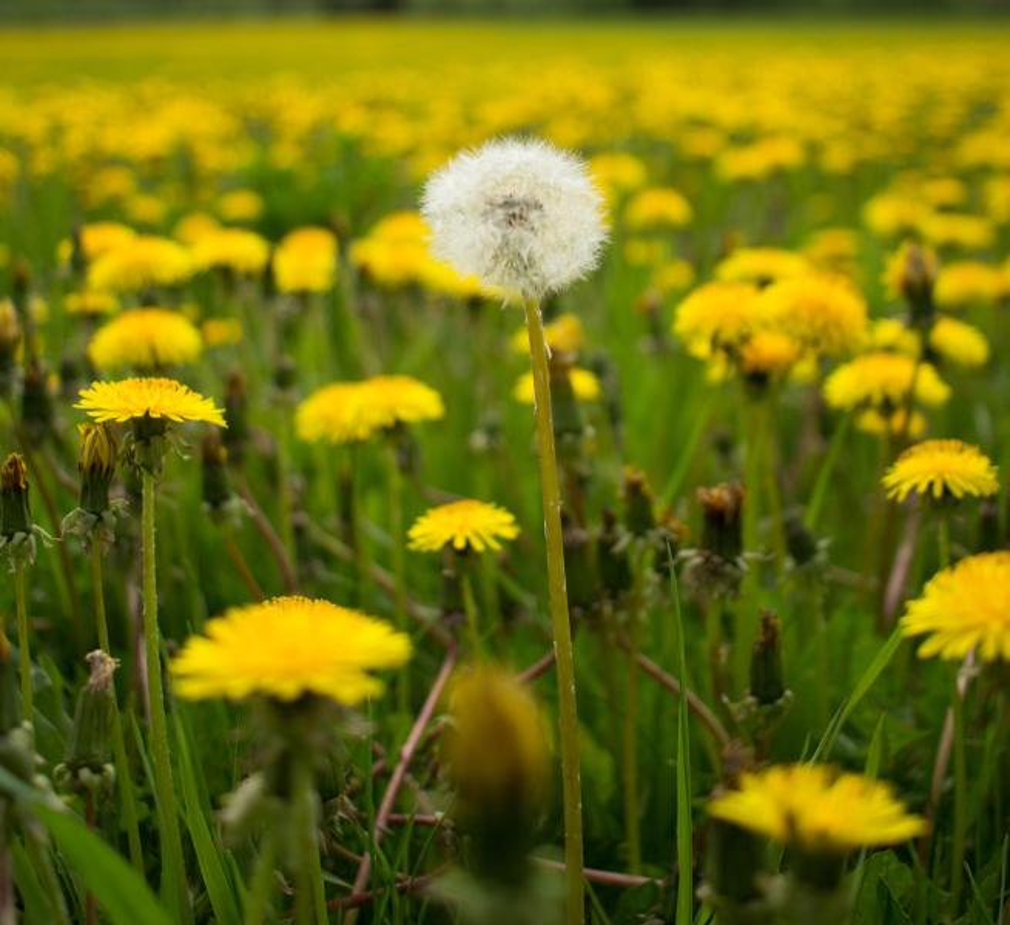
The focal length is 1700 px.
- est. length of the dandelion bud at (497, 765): 3 cm
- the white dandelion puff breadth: 4 cm
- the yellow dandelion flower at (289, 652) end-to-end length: 4 cm
